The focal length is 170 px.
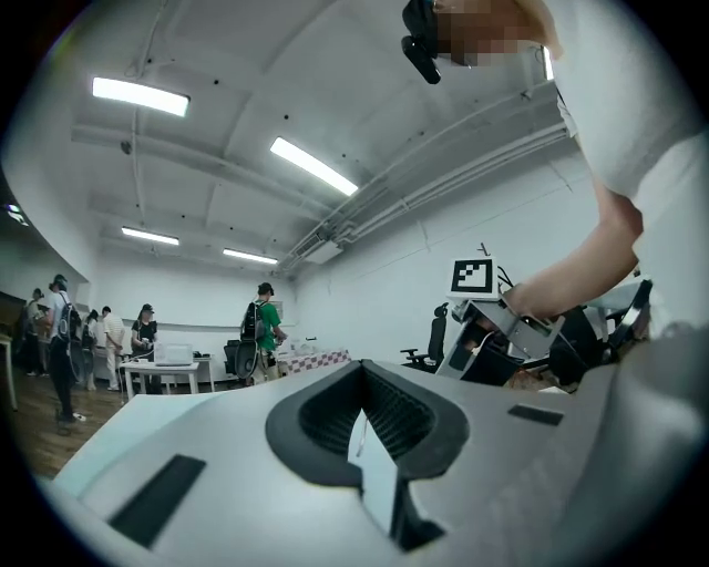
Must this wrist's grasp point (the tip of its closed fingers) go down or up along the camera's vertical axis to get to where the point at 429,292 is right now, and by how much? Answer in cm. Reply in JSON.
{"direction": "down", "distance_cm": 14.2}

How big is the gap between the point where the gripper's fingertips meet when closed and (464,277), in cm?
16.4

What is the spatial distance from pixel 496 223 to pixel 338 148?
2.68 meters

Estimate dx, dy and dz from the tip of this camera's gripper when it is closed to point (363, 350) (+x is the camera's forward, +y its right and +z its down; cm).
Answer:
(301.7, 12.8, 131.9)

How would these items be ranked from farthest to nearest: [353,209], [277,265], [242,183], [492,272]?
[277,265], [353,209], [242,183], [492,272]

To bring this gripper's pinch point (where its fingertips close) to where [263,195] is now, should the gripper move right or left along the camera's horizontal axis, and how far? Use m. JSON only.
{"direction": "left", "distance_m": 1.535}

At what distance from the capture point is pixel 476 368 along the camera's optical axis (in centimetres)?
18.0

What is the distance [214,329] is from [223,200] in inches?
110.01

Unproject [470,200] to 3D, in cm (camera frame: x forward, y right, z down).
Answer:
(223.7, 181.7, -128.1)

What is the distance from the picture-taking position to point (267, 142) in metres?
1.86

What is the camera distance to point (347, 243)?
12.565 ft

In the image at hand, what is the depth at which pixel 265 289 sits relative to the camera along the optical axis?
2.13 m

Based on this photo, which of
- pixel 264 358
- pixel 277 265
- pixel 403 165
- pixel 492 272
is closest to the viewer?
pixel 492 272

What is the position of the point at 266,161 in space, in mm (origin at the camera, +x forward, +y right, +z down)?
(2114, -1425, -1886)

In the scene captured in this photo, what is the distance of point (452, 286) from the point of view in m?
0.20

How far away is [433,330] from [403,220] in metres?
2.04

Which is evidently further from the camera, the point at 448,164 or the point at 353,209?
the point at 353,209

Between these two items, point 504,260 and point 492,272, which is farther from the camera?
point 504,260

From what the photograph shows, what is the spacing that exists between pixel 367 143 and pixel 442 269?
7.713 ft

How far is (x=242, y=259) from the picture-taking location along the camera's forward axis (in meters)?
3.68

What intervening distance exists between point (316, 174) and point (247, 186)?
4.087 feet

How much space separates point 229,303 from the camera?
11.406ft

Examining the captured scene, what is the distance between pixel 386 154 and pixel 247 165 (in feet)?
7.53

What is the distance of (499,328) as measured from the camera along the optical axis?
0.477 feet

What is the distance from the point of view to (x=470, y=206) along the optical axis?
2.23 m

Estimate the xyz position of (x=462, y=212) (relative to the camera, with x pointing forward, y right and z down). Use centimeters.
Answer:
(230.9, 168.7, -109.8)
